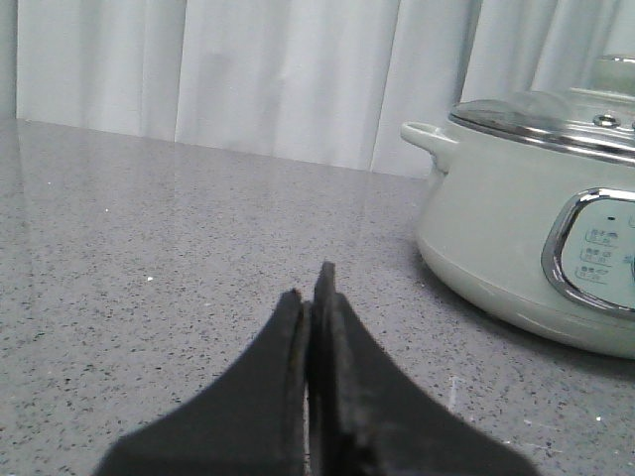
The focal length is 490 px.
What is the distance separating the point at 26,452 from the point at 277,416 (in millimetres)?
185

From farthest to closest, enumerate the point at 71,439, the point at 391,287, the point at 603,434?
the point at 391,287
the point at 603,434
the point at 71,439

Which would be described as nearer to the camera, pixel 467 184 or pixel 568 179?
pixel 568 179

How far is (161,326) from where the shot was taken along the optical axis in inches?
11.53

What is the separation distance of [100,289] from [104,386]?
3.92 inches

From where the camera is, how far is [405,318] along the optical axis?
34.2 cm

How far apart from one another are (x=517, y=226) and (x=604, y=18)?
567 mm

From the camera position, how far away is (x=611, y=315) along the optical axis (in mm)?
291

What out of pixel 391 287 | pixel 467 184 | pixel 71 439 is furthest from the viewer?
pixel 391 287

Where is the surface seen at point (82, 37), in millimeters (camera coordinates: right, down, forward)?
(-350, -266, 729)

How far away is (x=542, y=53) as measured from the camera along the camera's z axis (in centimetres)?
71.6

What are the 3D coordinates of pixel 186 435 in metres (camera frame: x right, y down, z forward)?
(-0.016, 0.027, 0.060)

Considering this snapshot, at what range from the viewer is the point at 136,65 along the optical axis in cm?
74.3

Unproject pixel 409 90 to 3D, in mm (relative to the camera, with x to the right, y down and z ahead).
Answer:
(137, -189, 737)

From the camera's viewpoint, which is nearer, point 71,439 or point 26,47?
point 71,439

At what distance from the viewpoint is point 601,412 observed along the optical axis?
0.274 meters

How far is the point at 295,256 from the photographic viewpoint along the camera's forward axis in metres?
0.420

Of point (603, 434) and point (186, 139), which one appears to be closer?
point (603, 434)

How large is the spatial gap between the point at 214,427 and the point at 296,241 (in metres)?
0.391

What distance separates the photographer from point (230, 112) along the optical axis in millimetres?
761

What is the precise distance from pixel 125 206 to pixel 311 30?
1.313 feet

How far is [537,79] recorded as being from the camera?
2.394 feet

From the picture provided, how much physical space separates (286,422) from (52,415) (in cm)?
19.8
